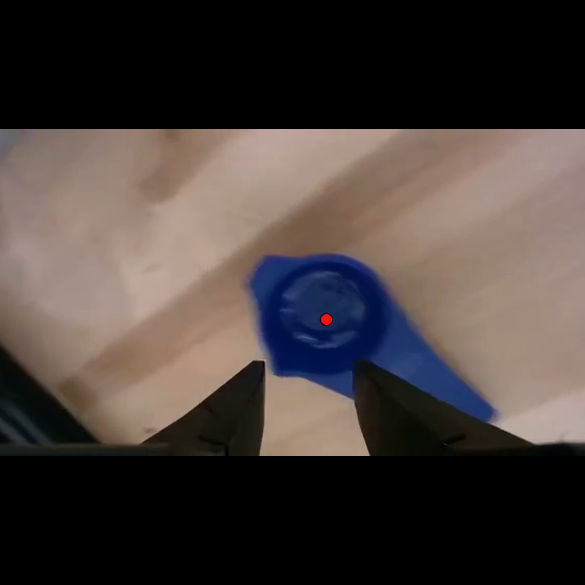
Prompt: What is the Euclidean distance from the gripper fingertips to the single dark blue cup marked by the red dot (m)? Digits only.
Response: 0.034

